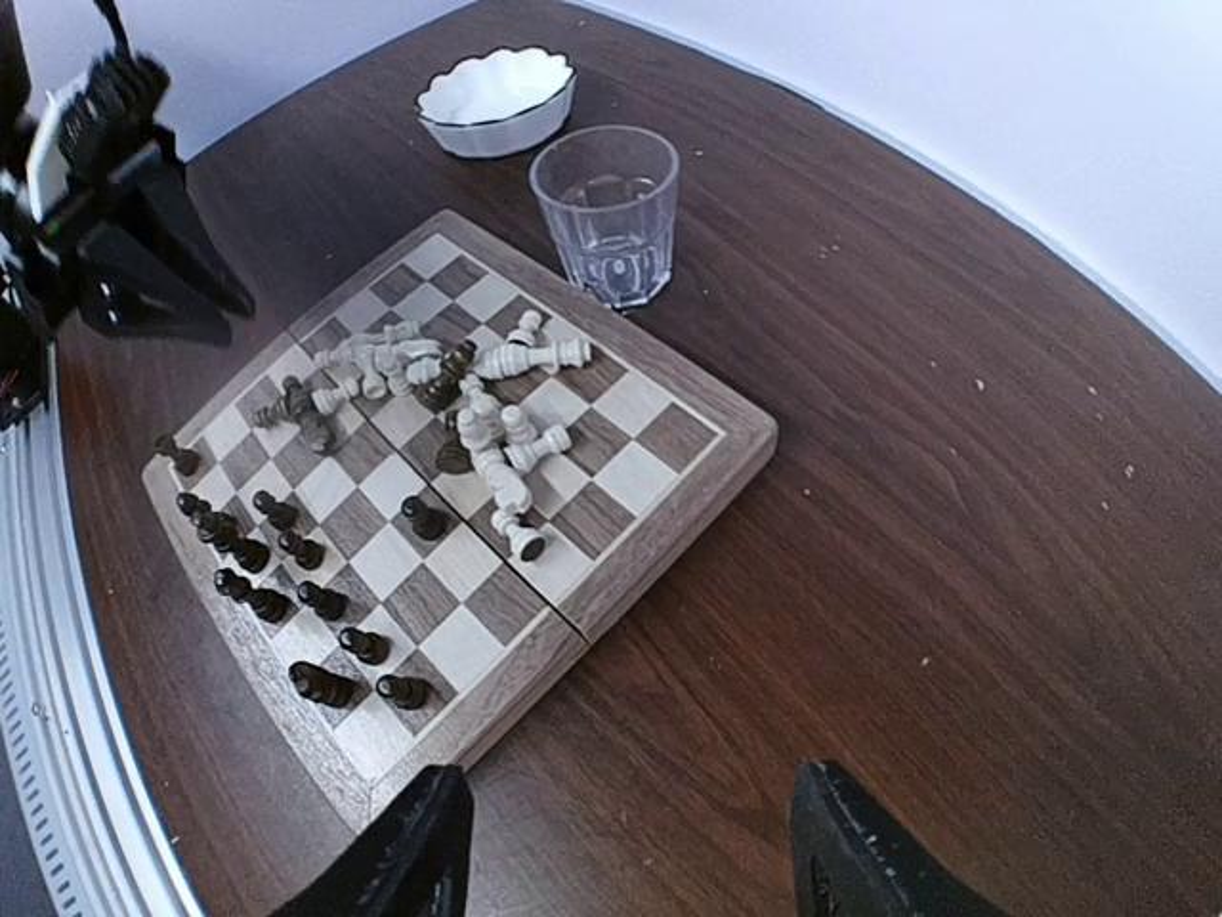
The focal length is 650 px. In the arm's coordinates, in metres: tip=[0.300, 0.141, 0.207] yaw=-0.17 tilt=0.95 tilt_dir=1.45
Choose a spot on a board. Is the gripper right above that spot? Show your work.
Board: pixel (489, 625)
Spot straight below the gripper: (662, 801)
Gap right in the image ≈ -0.077 m
Gap up in the image ≈ 0.079 m
Image right, in the arm's axes = (cos(yaw), sin(yaw)) = (cos(-0.17), sin(-0.17)) = (0.986, -0.169)
Image up, in the arm's axes = (-sin(yaw), cos(yaw)) = (0.169, 0.986)
Move = gap right · image right + gap up · image up = -0.077 · (0.986, -0.169) + 0.079 · (0.169, 0.986) = (-0.063, 0.091) m
New position = tip + move = (0.300, 0.141) + (-0.063, 0.091) = (0.237, 0.232) m
Length of the move = √((-0.063)² + 0.091²) = 0.111 m
Lined up (within 0.02 m)? 0.111 ≥ 0.02, so no
